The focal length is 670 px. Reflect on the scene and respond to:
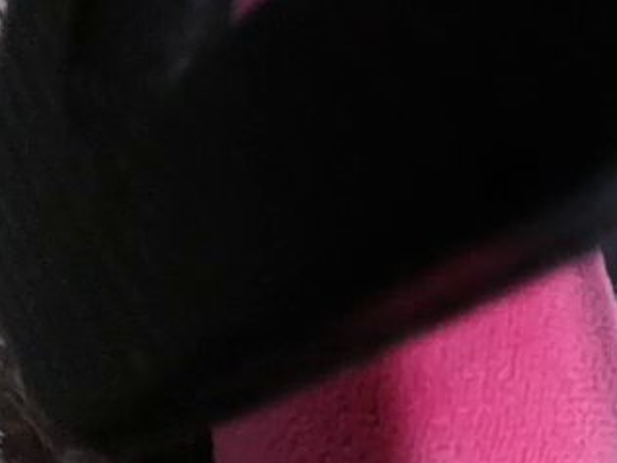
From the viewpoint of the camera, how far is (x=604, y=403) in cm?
7.1

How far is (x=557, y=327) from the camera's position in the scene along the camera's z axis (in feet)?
0.230

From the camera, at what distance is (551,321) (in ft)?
0.230

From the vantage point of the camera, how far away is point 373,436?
2.52 inches

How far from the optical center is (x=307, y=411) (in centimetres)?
6.7

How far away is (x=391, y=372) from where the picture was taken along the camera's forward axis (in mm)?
64

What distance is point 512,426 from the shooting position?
6.5 centimetres

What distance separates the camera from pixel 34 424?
0.088 meters
